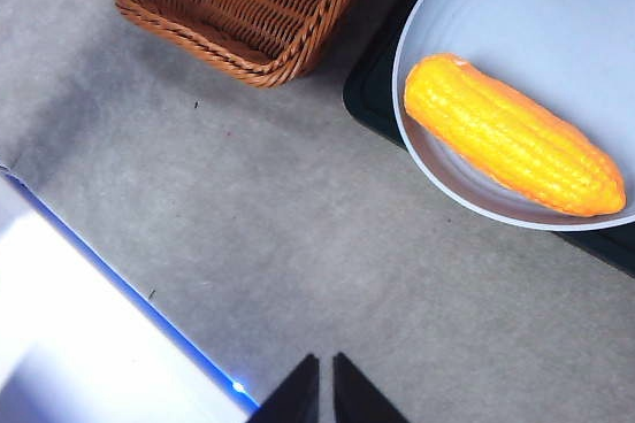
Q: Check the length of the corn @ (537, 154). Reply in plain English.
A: Approximately 5.3 inches.
